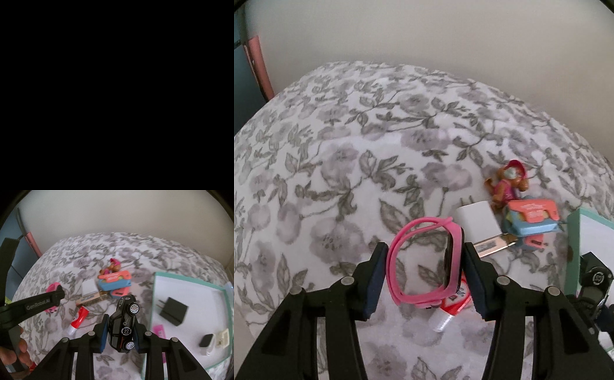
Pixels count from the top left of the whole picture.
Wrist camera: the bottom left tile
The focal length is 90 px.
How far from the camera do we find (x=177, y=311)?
0.473 ft

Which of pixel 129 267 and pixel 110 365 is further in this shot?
pixel 129 267

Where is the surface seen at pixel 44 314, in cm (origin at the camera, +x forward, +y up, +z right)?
(21.1, -6.9, -24.1)

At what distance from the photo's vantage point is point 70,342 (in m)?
0.06

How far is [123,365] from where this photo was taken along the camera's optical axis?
0.435ft

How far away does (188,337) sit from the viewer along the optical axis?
13.4 cm

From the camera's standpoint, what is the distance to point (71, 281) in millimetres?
262

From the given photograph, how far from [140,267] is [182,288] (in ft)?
0.45

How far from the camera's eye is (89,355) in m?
0.05

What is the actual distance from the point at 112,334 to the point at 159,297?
0.485ft

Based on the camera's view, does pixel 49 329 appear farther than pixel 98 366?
Yes

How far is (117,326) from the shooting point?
0.299 ft

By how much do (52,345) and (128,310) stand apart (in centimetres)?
23.0

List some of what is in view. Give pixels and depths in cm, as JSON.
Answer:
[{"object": "teal-rimmed tray", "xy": [153, 295], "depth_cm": 16.9}, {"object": "black charger", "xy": [173, 311], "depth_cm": 14.6}, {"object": "pink packet", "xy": [159, 331], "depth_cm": 14.8}, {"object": "red tube", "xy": [78, 319], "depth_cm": 17.4}, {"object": "gold harmonica", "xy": [91, 299], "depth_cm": 19.6}, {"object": "black toy car", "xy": [124, 321], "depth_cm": 9.0}]

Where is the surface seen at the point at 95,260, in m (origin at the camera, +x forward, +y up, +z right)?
(0.296, 0.113, -0.083)

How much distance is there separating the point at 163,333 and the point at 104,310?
0.441ft

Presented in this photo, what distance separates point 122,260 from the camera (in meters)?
0.28

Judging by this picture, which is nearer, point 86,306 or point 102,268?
point 86,306
